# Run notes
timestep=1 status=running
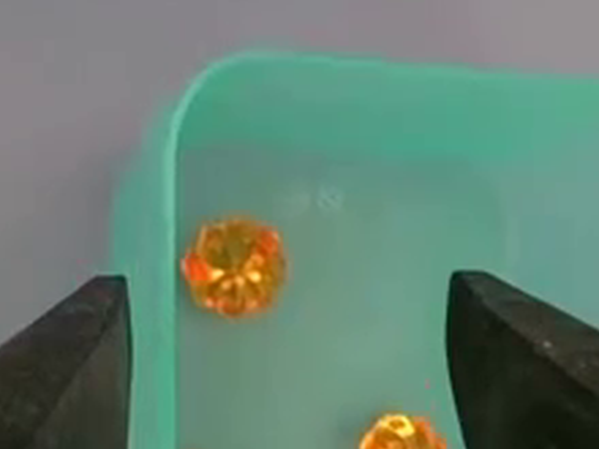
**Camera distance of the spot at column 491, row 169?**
~23.9 cm.

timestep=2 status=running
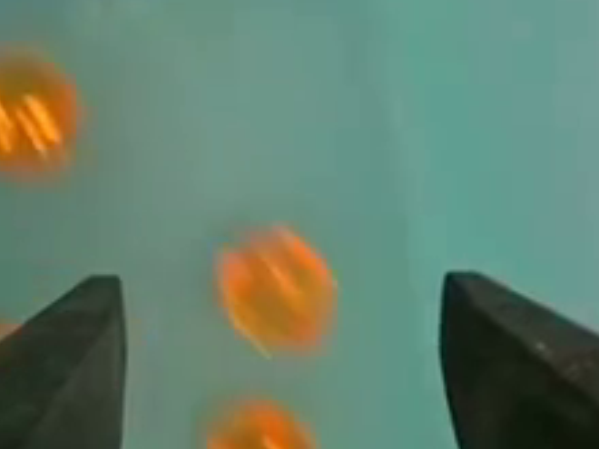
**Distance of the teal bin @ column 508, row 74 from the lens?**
~21.0 cm.

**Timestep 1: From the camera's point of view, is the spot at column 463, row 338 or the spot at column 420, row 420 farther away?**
The spot at column 420, row 420.

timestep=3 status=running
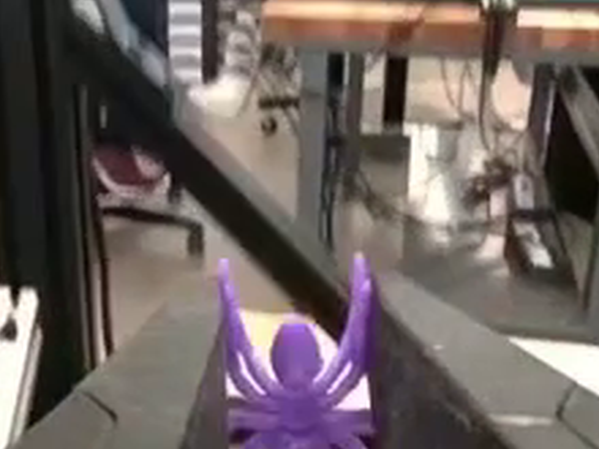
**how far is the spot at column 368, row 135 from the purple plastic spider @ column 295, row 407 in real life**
~277.5 cm.

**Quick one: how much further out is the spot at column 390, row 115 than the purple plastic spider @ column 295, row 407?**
~291.4 cm.

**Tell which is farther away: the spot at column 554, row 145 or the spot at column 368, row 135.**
The spot at column 368, row 135.

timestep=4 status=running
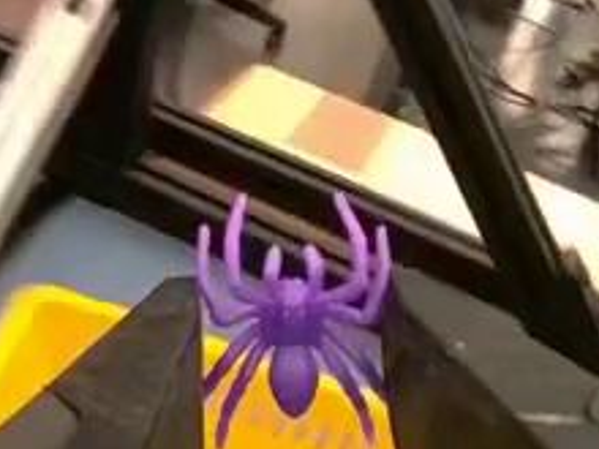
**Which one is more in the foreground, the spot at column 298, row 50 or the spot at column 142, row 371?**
The spot at column 142, row 371.

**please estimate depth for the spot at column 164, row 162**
~41.4 cm.

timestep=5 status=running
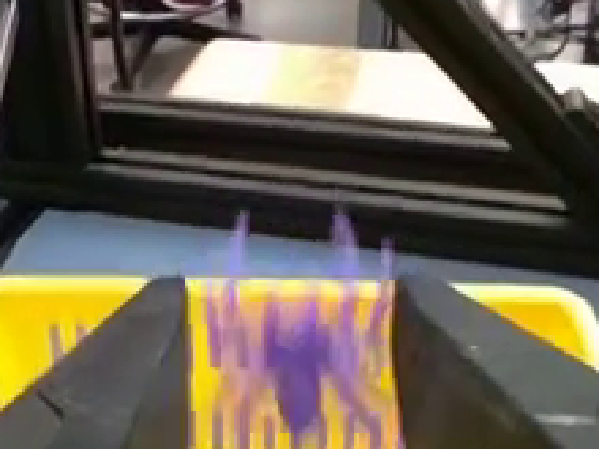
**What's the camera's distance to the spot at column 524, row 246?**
~33.1 cm.

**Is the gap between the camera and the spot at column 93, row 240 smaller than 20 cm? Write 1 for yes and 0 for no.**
0

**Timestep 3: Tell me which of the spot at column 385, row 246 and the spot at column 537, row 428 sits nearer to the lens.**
The spot at column 537, row 428.

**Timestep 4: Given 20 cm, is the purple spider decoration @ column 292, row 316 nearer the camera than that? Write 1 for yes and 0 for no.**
1

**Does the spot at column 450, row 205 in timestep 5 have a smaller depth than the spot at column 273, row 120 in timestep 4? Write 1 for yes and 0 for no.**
1

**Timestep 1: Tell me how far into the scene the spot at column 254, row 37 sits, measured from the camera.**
~21.5 cm.

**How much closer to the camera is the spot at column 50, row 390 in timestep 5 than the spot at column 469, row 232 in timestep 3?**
218.0 cm.

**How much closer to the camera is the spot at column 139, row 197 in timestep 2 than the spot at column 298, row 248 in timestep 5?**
15.9 cm.

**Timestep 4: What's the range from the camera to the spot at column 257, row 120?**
~47.9 cm.

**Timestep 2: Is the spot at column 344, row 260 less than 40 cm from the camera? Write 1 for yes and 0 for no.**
1

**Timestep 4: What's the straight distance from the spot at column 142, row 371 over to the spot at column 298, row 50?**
~223.3 cm.

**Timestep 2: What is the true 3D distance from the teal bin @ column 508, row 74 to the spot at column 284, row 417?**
~9.4 cm.

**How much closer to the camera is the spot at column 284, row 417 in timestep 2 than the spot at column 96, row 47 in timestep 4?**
14.4 cm.

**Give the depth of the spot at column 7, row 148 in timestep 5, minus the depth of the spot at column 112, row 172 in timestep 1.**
14.7 cm.

